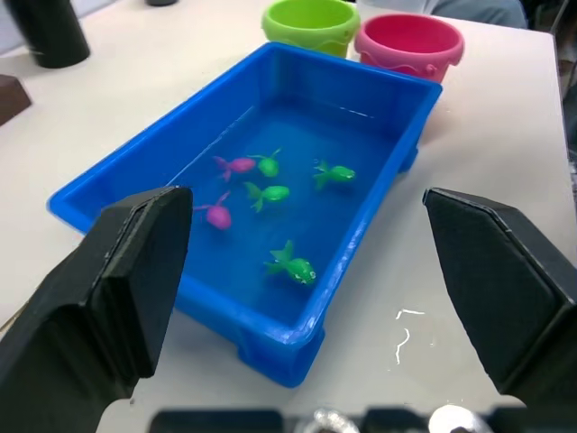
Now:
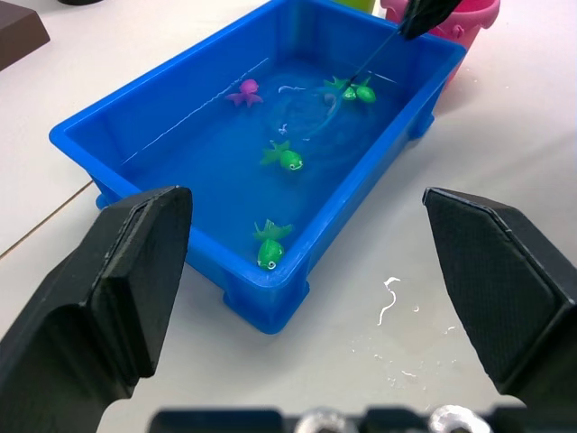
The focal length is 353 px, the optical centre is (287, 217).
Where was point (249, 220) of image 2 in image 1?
[253, 268]
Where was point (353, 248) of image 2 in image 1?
[361, 286]
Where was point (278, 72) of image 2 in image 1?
[263, 119]
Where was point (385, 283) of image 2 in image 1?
[396, 317]
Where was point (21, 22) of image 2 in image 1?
[4, 90]
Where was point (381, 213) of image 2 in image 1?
[383, 248]
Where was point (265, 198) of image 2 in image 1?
[267, 244]
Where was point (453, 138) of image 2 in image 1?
[439, 168]
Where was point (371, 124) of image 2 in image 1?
[360, 161]
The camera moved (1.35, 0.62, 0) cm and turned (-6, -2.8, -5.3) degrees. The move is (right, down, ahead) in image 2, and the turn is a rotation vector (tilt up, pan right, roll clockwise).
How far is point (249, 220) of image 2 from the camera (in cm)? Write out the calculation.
Match in image 1: (253, 268)
Lens distortion: small
Corrected for the turn = (253, 268) rotated by (6, 2.8, 5.3) degrees = (268, 228)
Disparity in x = 268 - 249 = 19 px
Pixels from centre = 268 - 287 = -19 px
Depth = (focal length · move right - pixels from centre · move ahead) / disparity = (353 · 1.35 - (-19) · 0) / 19 = (476.55 - 0) / 19 = 476.55 / 19 = 25.1 cm
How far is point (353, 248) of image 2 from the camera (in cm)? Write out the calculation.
Match in image 1: (361, 286)
Lens distortion: small
Corrected for the turn = (361, 286) rotated by (6, 2.8, 5.3) degrees = (373, 256)
Disparity in x = 373 - 353 = 20 px
Pixels from centre = 373 - 287 = 86 px
Depth = (focal length · move right - pixels from centre · move ahead) / disparity = (353 · 1.35 - 86 · 0) / 20 = (476.55 - 0) / 20 = 476.55 / 20 = 23.8 cm
